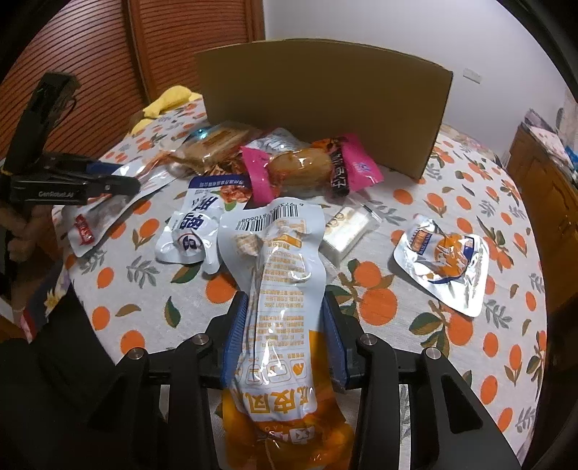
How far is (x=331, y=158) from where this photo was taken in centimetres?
18.2

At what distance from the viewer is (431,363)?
56mm

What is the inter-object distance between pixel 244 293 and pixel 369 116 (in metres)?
0.188

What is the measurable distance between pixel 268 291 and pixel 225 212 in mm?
75

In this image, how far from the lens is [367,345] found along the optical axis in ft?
0.232

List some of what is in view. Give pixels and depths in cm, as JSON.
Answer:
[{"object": "small white wafer pack", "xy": [347, 228], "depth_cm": 14.4}, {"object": "white-and-orange packet", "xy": [285, 289], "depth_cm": 10.6}, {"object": "pink-wrapped bun", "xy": [300, 170], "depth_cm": 16.1}]

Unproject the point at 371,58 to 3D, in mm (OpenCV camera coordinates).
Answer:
(74, -152, 129)

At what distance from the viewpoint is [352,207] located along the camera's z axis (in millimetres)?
164

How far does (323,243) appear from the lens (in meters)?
0.139

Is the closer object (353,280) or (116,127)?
(353,280)

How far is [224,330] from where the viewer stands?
0.082 metres

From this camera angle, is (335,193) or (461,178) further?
(461,178)

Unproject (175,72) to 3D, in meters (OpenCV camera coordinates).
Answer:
(-0.451, -0.697, 0.651)

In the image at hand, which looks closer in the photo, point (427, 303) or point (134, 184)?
point (427, 303)

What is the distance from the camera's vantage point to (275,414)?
7.2cm

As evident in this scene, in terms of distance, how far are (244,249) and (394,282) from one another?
9.8 cm

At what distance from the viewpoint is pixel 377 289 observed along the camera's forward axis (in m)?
0.130

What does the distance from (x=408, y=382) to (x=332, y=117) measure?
22.5cm
